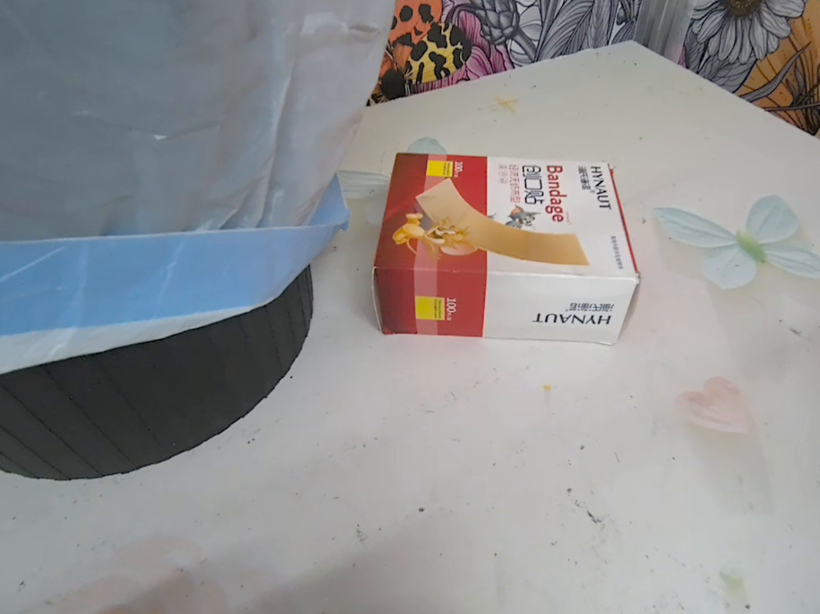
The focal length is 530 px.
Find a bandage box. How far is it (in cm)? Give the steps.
Position in the image: (506, 255)
Edges: (378, 242), (633, 254)
Span in the image = sqrt((633 - 378)^2 + (254 - 242)^2) = 255 px
Real span ≈ 13.1 cm
Depth = focal length * real span / span in the image = 530 * 13.1 / 255 = 27.2 cm
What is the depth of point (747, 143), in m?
0.44
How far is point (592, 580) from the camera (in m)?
0.21
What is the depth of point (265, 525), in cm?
22.2
